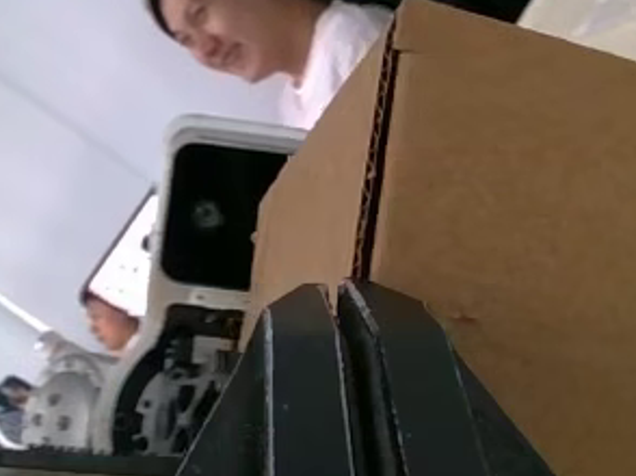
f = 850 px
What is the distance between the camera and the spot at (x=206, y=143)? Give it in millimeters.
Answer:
228
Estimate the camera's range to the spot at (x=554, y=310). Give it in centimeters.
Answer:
10.9
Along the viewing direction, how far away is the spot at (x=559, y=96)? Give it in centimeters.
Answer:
11.5
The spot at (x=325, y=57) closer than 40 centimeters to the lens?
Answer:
no
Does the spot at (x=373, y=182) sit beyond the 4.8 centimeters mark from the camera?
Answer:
yes
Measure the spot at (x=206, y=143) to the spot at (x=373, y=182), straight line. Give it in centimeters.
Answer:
12.6
